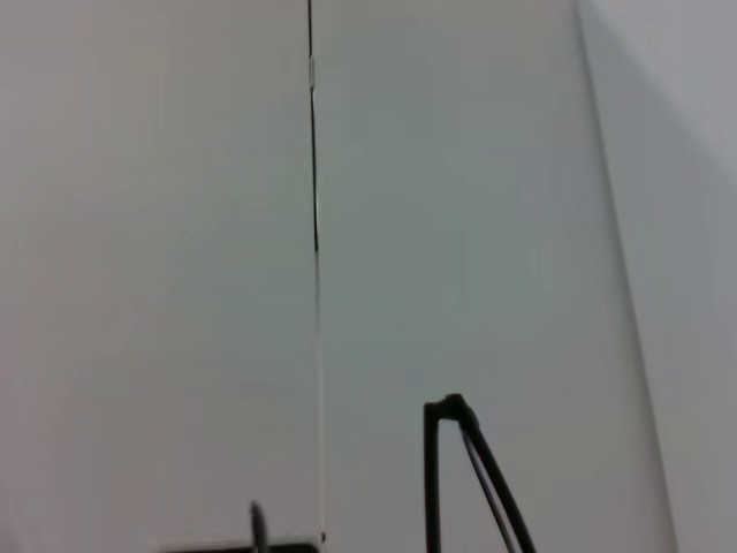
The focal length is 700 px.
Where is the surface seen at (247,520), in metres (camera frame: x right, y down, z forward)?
(-0.139, 0.260, 0.753)

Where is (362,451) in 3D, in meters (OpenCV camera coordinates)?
(-0.016, 0.197, 0.796)

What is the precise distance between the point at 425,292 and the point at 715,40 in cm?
42.3

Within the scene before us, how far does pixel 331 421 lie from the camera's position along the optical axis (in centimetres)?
80.4

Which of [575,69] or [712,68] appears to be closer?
[712,68]

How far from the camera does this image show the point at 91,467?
2.441ft

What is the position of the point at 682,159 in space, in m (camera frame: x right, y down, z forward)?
(0.347, -0.135, 0.798)

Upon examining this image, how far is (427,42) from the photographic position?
1.003 m

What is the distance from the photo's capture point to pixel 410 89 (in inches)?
38.78

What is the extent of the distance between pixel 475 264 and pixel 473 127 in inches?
8.13

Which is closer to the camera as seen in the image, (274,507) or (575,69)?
(274,507)

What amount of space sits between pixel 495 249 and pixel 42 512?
1.973ft

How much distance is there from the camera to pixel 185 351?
31.92 inches

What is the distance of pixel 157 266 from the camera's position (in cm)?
84.5

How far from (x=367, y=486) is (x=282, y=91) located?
21.06 inches

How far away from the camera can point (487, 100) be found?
991 mm

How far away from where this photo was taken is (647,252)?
85.8 centimetres

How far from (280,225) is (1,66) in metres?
0.422

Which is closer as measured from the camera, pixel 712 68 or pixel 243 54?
pixel 712 68

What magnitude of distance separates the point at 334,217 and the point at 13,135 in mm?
412

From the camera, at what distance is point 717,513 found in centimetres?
68.7
